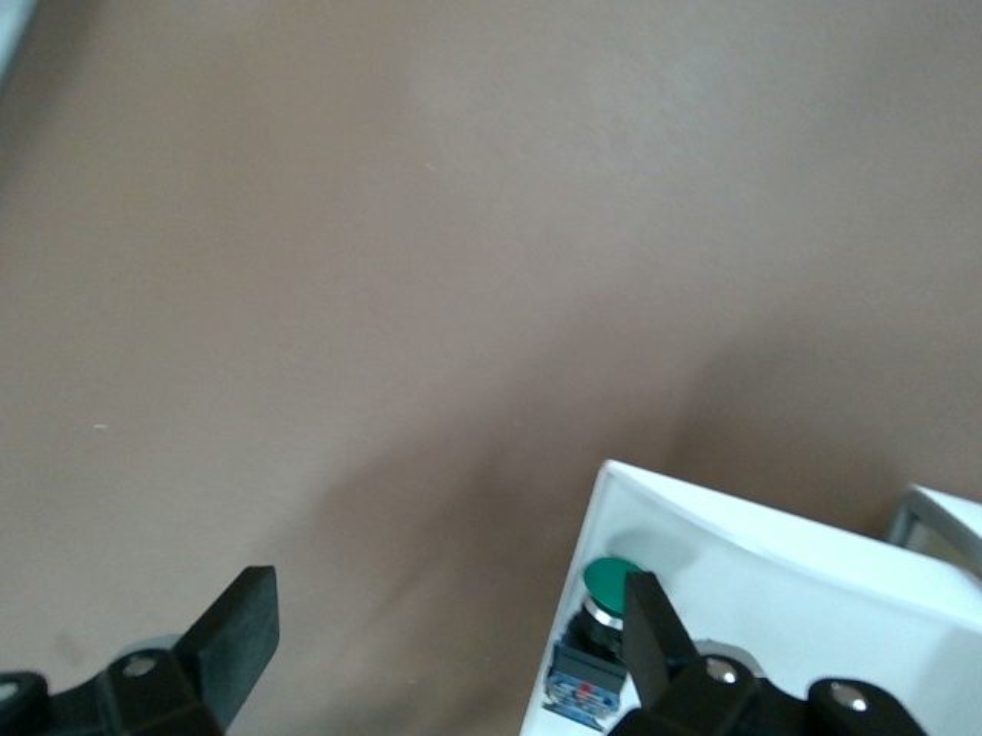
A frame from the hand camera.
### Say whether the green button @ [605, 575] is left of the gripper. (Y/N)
N

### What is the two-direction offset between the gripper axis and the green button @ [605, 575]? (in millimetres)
right: 65 mm, down: 53 mm

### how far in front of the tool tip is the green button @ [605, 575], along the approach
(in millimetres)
115 mm

